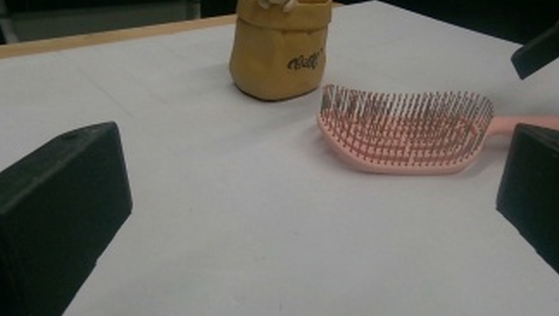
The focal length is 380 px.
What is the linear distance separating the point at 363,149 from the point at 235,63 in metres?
0.13

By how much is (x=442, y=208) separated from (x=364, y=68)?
221 millimetres

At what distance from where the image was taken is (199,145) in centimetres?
25.3

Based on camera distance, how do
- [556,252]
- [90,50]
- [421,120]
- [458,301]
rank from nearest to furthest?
1. [556,252]
2. [458,301]
3. [421,120]
4. [90,50]

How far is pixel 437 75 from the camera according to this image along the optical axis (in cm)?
40.1

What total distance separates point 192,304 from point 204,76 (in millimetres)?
238

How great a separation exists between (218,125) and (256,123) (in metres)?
0.03

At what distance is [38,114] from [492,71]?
1.488ft

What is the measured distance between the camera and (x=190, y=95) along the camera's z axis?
12.32 inches

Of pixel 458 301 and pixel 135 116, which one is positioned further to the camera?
pixel 135 116

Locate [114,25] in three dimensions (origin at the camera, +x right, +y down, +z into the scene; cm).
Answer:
(-71.7, -58.1, 166.3)

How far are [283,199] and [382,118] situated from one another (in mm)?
98

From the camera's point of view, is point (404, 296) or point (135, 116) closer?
point (404, 296)

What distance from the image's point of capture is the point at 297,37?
29.0 centimetres

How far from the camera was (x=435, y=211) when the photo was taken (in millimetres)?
215

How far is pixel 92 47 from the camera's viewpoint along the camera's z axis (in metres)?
0.39

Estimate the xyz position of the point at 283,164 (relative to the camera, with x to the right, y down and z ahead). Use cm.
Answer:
(0.3, 0.4, 24.2)

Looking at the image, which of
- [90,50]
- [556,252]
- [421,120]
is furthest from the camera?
[90,50]

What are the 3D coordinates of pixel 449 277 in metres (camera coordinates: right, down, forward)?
(0.082, 0.057, 0.176)

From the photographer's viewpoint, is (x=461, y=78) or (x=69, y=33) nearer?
(x=461, y=78)

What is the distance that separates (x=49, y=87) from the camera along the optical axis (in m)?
0.30

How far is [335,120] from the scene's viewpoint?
26.0 cm

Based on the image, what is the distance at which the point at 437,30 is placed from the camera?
0.55 meters
